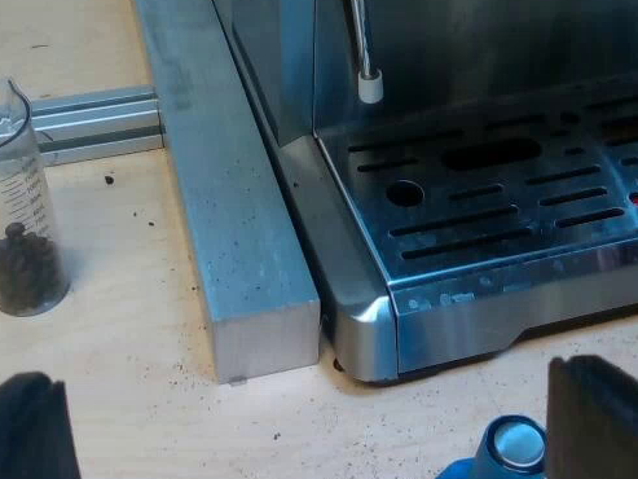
distance camera to the metal bar at 216,165 = 16.2 inches
closer: the surface at 474,334 or the surface at 611,102 = the surface at 474,334
the surface at 199,190 observed depth = 15.7 inches
nearer the camera, the surface at 176,5 or the surface at 456,475 = the surface at 456,475
